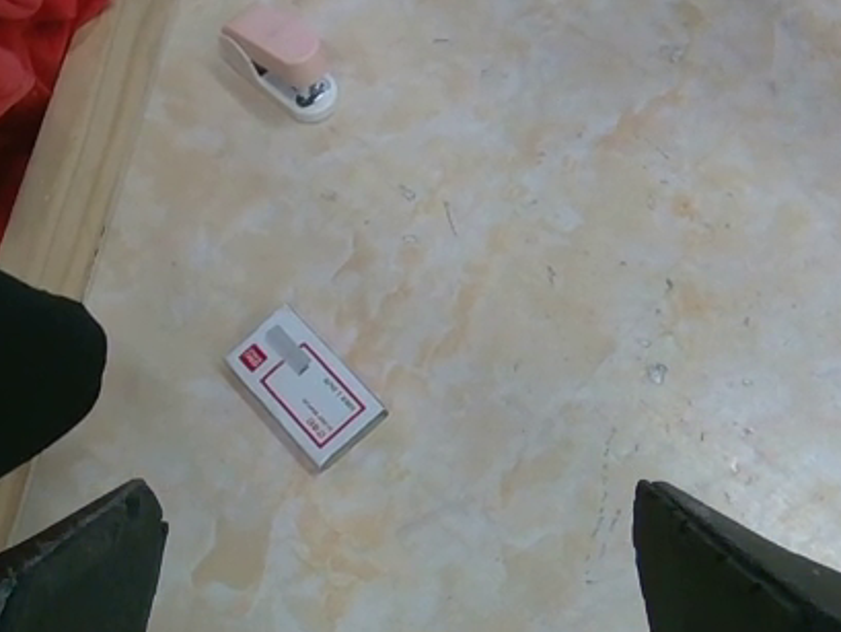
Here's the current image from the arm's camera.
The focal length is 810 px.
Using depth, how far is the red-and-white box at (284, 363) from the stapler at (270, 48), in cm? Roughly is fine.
About 15 cm, straight-line.
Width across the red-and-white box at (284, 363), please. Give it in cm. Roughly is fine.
4 cm wide.
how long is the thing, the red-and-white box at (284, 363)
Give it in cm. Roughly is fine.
It comes to about 7 cm.
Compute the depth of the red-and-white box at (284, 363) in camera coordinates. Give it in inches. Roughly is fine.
It's about 14 in away.
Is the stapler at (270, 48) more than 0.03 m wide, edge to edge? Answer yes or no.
Yes.
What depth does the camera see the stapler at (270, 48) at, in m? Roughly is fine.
It's about 0.38 m away.
